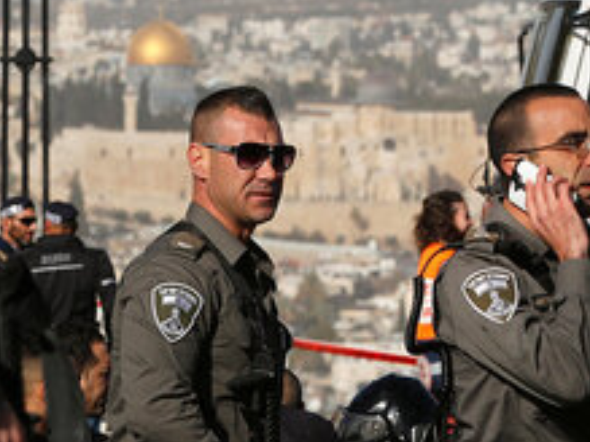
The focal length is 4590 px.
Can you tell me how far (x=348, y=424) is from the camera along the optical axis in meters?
15.7

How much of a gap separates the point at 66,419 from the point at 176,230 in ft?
11.8

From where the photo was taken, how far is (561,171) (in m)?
10.7

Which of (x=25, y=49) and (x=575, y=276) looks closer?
(x=575, y=276)

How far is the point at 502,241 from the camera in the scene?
10.4m

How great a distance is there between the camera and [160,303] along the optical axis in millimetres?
10763

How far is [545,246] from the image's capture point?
34.5 ft

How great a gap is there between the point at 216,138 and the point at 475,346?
1668 mm

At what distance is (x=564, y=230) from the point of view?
10.1m

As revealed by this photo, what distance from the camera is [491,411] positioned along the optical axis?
1020cm

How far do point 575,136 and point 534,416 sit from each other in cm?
79

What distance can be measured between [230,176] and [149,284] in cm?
74

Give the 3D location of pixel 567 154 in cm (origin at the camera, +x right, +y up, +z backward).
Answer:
(63, 15, -1063)

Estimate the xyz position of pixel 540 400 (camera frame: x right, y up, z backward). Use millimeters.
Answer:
(536, -392, -10027)

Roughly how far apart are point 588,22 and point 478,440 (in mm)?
13647

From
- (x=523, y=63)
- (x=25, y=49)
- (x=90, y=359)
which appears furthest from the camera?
(x=25, y=49)

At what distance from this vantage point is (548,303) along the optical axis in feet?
33.4

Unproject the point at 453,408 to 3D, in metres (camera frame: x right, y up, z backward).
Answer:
(0.36, -0.43, -10.50)

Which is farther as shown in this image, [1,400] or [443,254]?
[443,254]

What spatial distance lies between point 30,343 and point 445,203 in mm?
12607

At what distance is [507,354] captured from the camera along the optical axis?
9.93 m

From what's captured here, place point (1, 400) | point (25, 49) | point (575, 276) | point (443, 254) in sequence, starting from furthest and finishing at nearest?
1. point (25, 49)
2. point (443, 254)
3. point (575, 276)
4. point (1, 400)

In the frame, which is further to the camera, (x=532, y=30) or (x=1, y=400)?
(x=532, y=30)
